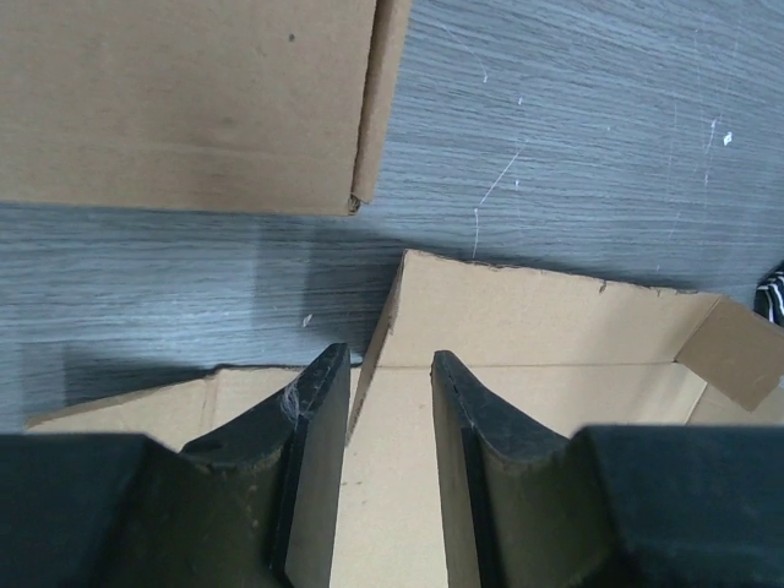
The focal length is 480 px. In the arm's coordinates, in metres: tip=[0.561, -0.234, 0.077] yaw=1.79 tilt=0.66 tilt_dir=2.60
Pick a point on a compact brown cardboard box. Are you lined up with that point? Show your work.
Compact brown cardboard box: pixel (578, 349)
Spot straight below the gripper: (322, 288)
Gap right in the picture ≈ 0.154 m
Gap up in the picture ≈ -0.067 m
Picture right, in the arm's axes = (cos(yaw), sin(yaw)) = (cos(1.79), sin(1.79)) = (-0.217, 0.976)
Picture up, in the arm's axes = (-sin(yaw), cos(yaw)) = (-0.976, -0.217)
Move = gap right × picture right + gap up × picture up = 0.154 × (-0.217, 0.976) + (-0.067) × (-0.976, -0.217) = (0.032, 0.165) m
Target = tip + move = (0.561, -0.234) + (0.032, 0.165) = (0.593, -0.069) m
Distance to move = √(0.032² + 0.165²) = 0.168 m
Lined up (within 0.02 m)? 0.168 ≥ 0.02, so no
